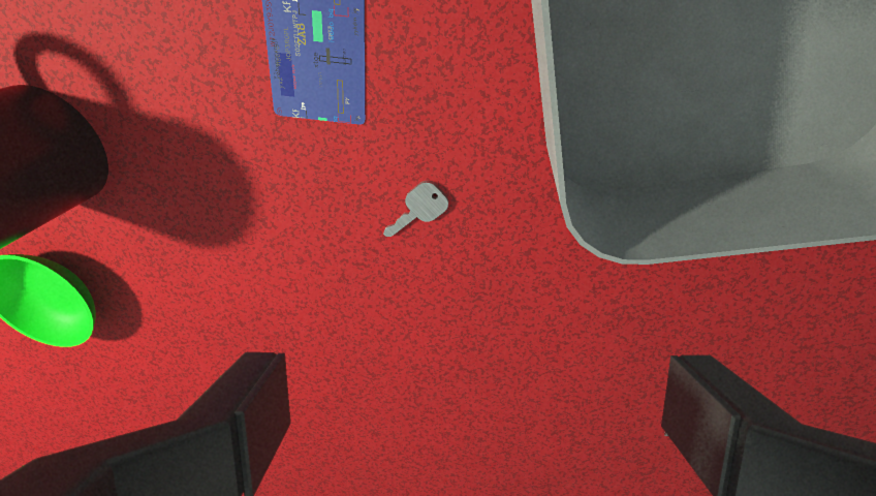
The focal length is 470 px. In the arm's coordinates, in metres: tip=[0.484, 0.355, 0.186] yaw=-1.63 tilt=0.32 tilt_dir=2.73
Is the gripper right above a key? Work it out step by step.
Key: at (420, 206)
Going straight down, the gripper lands at: (491, 161)
Gap right in the picture: about -0.041 m
Gap up in the picture: about -0.029 m
Picture right, in the arm's axes = (cos(yaw), sin(yaw)) = (cos(-1.63), sin(-1.63)) = (-0.059, -0.998)
Picture up, in the arm's axes = (-sin(yaw), cos(yaw)) = (0.998, -0.059)
Move = gap right * picture right + gap up * picture up = -0.041 * (-0.059, -0.998) + (-0.029) * (0.998, -0.059) = (-0.027, 0.043) m
Goal = tip + move = (0.484, 0.355) + (-0.027, 0.043) = (0.457, 0.398) m
Length of the move = sqrt((-0.027)^2 + 0.043^2) = 0.051 m
Lined up (within 0.02 m)? 0.051 >= 0.02, so no
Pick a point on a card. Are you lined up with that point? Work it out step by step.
Card: at (317, 58)
Going straight down, the gripper lands at: (491, 161)
Gap right in the picture: about -0.096 m
Gap up in the picture: about 0.054 m
Picture right, in the arm's axes = (cos(yaw), sin(yaw)) = (cos(-1.63), sin(-1.63)) = (-0.059, -0.998)
Picture up, in the arm's axes = (-sin(yaw), cos(yaw)) = (0.998, -0.059)
Move = gap right * picture right + gap up * picture up = -0.096 * (-0.059, -0.998) + 0.054 * (0.998, -0.059) = (0.060, 0.093) m
Goal = tip + move = (0.484, 0.355) + (0.060, 0.093) = (0.544, 0.448) m
Length of the move = sqrt(0.060^2 + 0.093^2) = 0.111 m
Lined up (within 0.02 m)? 0.111 >= 0.02, so no
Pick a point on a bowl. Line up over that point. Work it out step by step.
Bowl: at (44, 301)
Going straight down, the gripper lands at: (491, 161)
Gap right in the picture: about -0.345 m
Gap up in the picture: about -0.132 m
Picture right, in the arm's axes = (cos(yaw), sin(yaw)) = (cos(-1.63), sin(-1.63)) = (-0.059, -0.998)
Picture up, in the arm's axes = (-sin(yaw), cos(yaw)) = (0.998, -0.059)
Move = gap right * picture right + gap up * picture up = -0.345 * (-0.059, -0.998) + (-0.132) * (0.998, -0.059) = (-0.111, 0.352) m
Goal = tip + move = (0.484, 0.355) + (-0.111, 0.352) = (0.373, 0.707) m
Length of the move = sqrt((-0.111)^2 + 0.352^2) = 0.369 m
Lined up before the move (within 0.02 m)? 0.369 >= 0.02, so no
